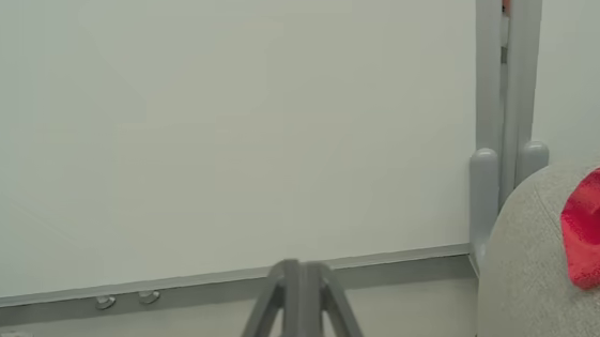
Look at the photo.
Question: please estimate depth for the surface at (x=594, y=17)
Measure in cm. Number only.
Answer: 65.8

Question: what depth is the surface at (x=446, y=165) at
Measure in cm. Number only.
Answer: 74.6

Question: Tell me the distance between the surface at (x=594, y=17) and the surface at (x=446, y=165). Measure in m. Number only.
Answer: 0.247

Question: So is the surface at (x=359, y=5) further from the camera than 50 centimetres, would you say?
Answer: yep

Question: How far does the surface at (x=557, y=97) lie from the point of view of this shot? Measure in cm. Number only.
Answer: 69.9

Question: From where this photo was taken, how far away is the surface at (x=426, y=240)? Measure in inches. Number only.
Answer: 31.3

